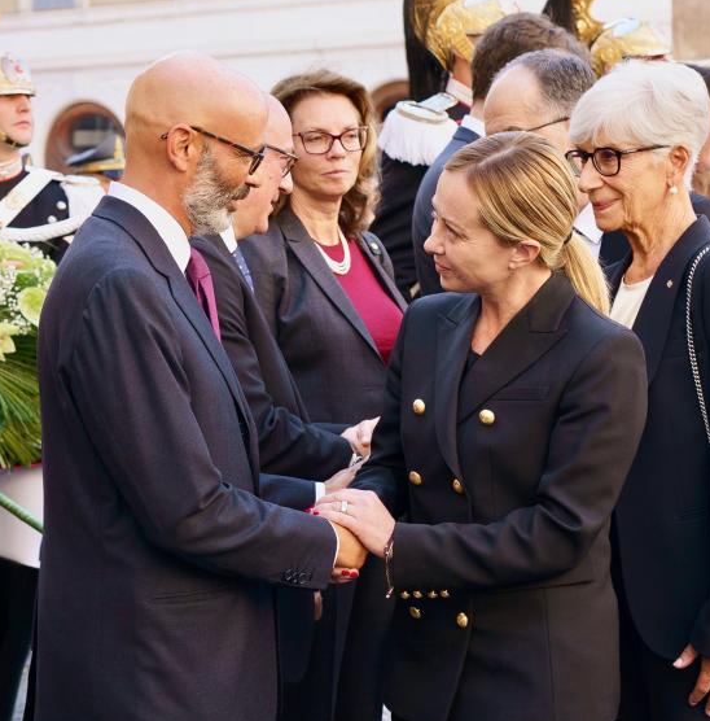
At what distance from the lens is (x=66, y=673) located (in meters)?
3.05

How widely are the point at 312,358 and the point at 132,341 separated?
1412mm

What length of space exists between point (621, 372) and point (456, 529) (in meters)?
0.40

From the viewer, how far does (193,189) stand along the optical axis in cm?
315

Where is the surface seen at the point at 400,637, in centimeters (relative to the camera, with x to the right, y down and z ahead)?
(9, 51, 334)

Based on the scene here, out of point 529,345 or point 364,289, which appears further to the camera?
point 364,289

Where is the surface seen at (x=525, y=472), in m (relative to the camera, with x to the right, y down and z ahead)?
(0.30, 0.20, 3.20)

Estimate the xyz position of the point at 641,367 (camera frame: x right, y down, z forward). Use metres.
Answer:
(0.51, 0.01, 3.21)

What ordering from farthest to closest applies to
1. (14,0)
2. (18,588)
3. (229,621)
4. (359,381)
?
(14,0)
(18,588)
(359,381)
(229,621)

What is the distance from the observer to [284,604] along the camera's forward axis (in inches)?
139

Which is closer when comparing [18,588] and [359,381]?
[359,381]

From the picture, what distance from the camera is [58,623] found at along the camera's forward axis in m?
3.06

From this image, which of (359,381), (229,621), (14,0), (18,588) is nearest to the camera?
(229,621)

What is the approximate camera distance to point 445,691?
10.5 ft

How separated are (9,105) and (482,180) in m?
3.28

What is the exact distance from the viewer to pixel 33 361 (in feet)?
16.2

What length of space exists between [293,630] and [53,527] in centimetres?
74

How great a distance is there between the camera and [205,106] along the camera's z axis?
10.2 feet

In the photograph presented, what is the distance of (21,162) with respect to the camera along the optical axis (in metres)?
6.18

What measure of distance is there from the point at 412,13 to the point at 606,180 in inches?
129

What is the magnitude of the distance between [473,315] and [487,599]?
538mm

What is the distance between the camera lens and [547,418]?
10.5 ft
